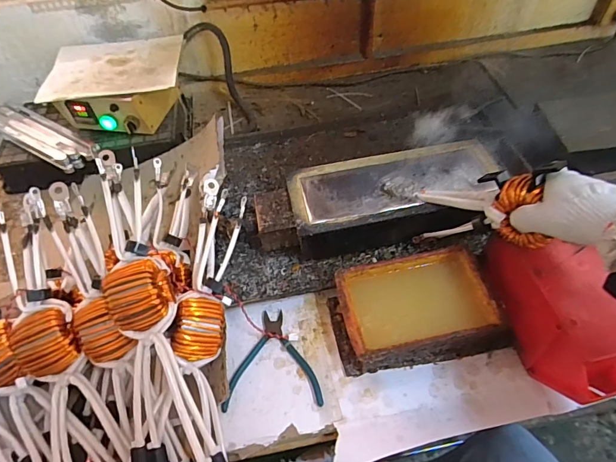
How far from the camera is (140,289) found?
0.482 metres

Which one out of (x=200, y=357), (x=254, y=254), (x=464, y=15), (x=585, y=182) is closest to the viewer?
(x=585, y=182)

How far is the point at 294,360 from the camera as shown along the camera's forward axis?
56.5 centimetres

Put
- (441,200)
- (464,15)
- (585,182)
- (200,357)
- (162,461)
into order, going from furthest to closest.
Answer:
(464,15) > (441,200) > (200,357) > (162,461) > (585,182)

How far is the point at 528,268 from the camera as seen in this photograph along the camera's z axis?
19.67 inches

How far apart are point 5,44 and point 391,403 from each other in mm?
1067

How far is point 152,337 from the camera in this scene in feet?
1.591

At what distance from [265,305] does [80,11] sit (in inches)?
29.62

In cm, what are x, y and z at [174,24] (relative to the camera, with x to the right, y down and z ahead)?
(-29.5, -45.9, 91.2)

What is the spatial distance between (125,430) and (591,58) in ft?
4.399

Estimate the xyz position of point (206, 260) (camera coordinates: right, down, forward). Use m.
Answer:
(-0.146, 0.043, 0.590)

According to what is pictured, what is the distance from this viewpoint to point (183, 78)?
1007mm

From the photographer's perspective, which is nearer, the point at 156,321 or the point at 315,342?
the point at 156,321

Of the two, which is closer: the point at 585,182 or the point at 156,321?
the point at 585,182

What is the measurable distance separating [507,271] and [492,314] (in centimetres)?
6.5

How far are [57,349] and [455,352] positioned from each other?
511mm

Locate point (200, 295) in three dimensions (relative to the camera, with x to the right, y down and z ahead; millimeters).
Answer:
(-145, 87, 557)

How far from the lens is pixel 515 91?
0.946 meters

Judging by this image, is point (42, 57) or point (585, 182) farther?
point (42, 57)

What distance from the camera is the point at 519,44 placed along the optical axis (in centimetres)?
107.2

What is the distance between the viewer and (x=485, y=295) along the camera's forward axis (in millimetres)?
535

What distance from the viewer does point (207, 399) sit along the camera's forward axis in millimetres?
522

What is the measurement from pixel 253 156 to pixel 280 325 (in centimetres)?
39.4
